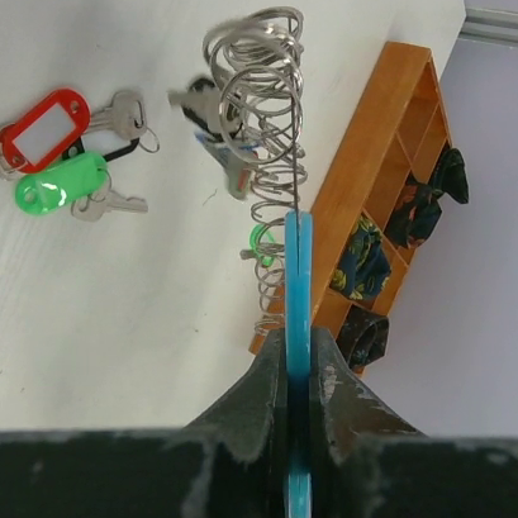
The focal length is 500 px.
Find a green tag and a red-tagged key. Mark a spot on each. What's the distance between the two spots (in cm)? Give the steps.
Green tag: at (41, 193), depth ≈ 23.8 cm
Red-tagged key: at (50, 128), depth ≈ 22.9 cm
Difference in the image plane ≈ 3.0 cm
Depth difference = 23.8 - 22.9 = 0.9 cm
Distance = √(difference in the image plane² + depth difference²) = √(3.0² + 0.9²) = 3.1 cm
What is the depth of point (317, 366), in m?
0.110
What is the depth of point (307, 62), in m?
0.397
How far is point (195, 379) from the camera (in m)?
0.425
